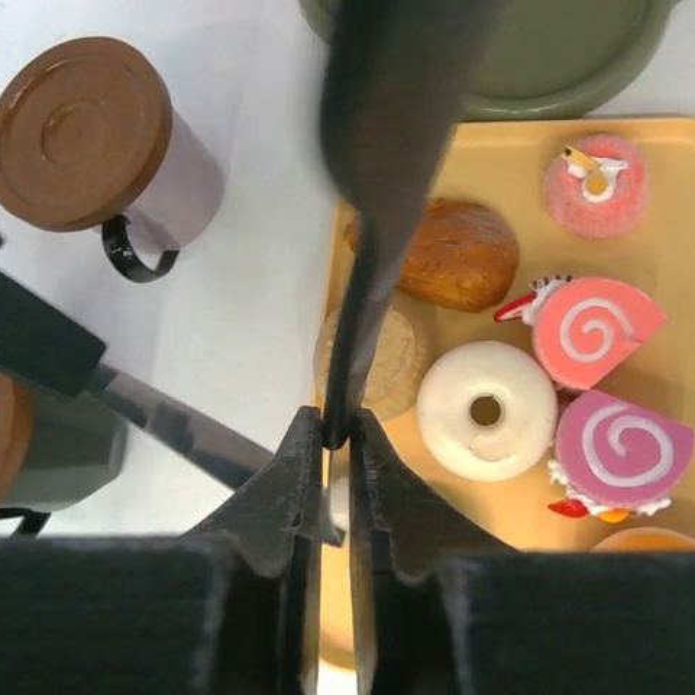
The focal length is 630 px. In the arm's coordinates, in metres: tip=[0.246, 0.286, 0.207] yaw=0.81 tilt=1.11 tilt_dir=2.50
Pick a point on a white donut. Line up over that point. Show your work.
White donut: at (488, 452)
Spot straight below the gripper: (423, 449)
Gap right in the picture ~ 0.032 m
Gap up in the picture ~ -0.002 m
Picture right, in the arm's axes = (cos(yaw), sin(yaw)) = (cos(0.81), sin(0.81)) = (0.689, 0.724)
Picture up, in the arm's axes = (-sin(yaw), cos(yaw)) = (-0.724, 0.689)
Move = gap right * picture right + gap up * picture up = 0.032 * (0.689, 0.724) + (-0.002) * (-0.724, 0.689) = (0.023, 0.022) m
Goal = tip + move = (0.246, 0.286) + (0.023, 0.022) = (0.269, 0.308) m
Length of the move = sqrt(0.023**2 + 0.022**2) = 0.032 m
Lined up before the move (within 0.02 m)? 0.032 >= 0.02, so no
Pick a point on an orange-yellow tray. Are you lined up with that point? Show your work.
Orange-yellow tray: at (681, 257)
Spot straight below the gripper: (423, 449)
Gap right in the picture ~ 0.137 m
Gap up in the picture ~ 0.100 m
Picture right, in the arm's axes = (cos(yaw), sin(yaw)) = (cos(0.81), sin(0.81)) = (0.689, 0.724)
Picture up, in the arm's axes = (-sin(yaw), cos(yaw)) = (-0.724, 0.689)
Move = gap right * picture right + gap up * picture up = 0.137 * (0.689, 0.724) + 0.100 * (-0.724, 0.689) = (0.022, 0.168) m
Goal = tip + move = (0.246, 0.286) + (0.022, 0.168) = (0.268, 0.454) m
Length of the move = sqrt(0.022**2 + 0.168**2) = 0.169 m
Lined up (within 0.02 m)? 0.169 >= 0.02, so no
